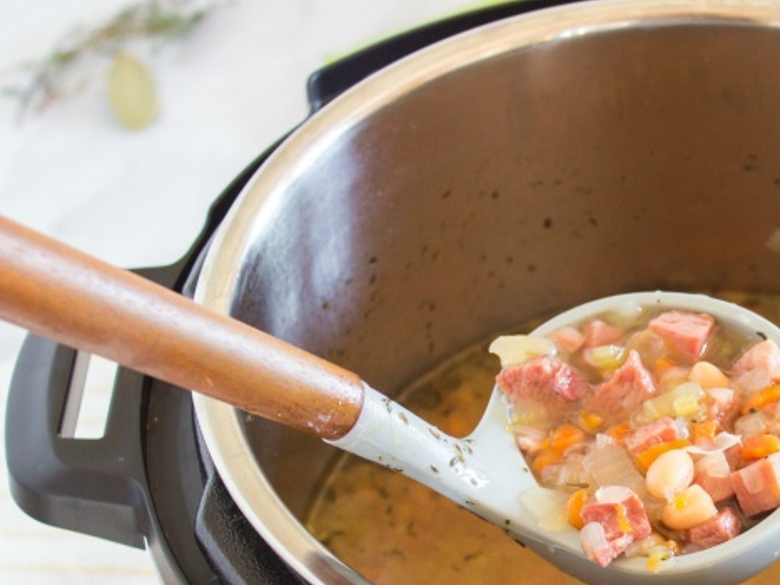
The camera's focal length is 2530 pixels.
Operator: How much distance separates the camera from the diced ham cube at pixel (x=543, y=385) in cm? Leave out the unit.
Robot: 65.5
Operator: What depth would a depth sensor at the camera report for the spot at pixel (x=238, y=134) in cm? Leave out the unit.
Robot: 94.5
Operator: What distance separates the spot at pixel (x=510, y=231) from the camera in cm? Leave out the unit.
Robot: 75.1
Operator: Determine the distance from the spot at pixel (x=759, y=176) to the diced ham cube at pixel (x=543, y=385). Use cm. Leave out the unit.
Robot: 13.4
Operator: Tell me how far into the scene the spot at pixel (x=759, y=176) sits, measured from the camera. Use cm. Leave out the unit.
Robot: 75.5
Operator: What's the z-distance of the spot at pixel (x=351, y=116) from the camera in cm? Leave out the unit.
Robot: 66.6
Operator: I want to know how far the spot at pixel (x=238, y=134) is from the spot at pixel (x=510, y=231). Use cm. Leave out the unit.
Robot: 23.3
